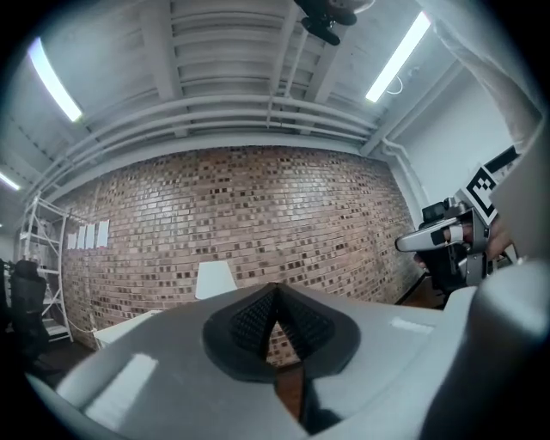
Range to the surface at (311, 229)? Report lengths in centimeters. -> 122
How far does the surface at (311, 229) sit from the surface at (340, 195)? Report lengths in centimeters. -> 63
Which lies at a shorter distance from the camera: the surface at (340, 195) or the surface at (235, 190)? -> surface at (235, 190)
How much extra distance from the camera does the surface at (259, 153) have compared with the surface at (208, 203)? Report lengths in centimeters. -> 30
